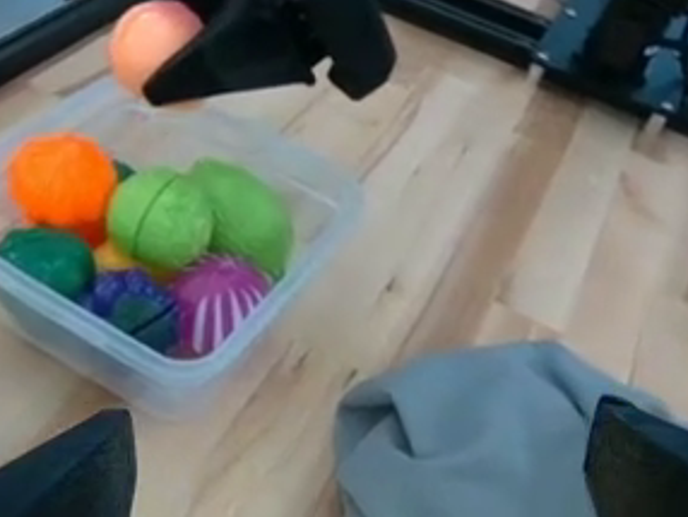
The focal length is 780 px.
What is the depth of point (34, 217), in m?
0.381
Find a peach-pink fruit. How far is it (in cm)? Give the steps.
Pixel: (150, 42)
Edge pixels: (115, 73), (180, 2)
Size in pixels = √((180 − 115)² + (73 − 2)²) = 96 px
Real size ≈ 4.7 cm
Distance from the camera = focal length × real size / size in pixels = 780 × 4.7 / 96 = 38.2 cm
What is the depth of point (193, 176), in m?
0.407
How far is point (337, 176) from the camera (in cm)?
41.7
